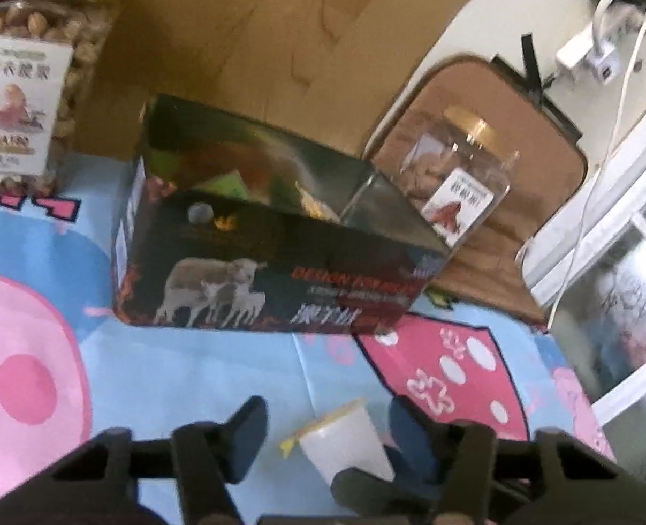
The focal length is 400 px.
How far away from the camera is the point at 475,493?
6.1 cm

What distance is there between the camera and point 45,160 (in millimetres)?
199

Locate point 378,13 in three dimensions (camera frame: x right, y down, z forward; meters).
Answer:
(0.049, -0.239, 0.324)

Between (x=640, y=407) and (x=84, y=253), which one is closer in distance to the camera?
(x=84, y=253)

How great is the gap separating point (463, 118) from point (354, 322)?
22.5 cm

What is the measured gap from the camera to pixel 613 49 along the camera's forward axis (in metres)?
0.310

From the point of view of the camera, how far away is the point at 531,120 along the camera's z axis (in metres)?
0.435

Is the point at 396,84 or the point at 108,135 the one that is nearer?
the point at 108,135

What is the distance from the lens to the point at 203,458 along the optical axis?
7.5 cm

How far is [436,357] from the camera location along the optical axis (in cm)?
30.8

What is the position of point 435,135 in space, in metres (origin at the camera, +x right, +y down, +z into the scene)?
(0.109, -0.127, 0.370)

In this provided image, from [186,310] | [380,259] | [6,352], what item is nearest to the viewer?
[6,352]

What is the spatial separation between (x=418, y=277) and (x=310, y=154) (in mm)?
117

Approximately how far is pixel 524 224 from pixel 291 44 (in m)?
0.453

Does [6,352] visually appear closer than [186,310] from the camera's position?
Yes

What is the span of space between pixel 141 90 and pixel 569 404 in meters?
0.563

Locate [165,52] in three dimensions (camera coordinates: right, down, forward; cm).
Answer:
(-13.8, -18.9, 29.8)

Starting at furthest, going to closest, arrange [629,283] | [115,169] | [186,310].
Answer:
[629,283] > [115,169] > [186,310]

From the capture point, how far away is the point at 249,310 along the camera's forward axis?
212mm

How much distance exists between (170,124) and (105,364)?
13.9cm

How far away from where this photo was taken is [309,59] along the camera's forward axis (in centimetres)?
34.6

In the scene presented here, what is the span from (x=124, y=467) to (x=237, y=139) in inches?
8.31

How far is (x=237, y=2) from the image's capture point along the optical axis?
0.287 metres
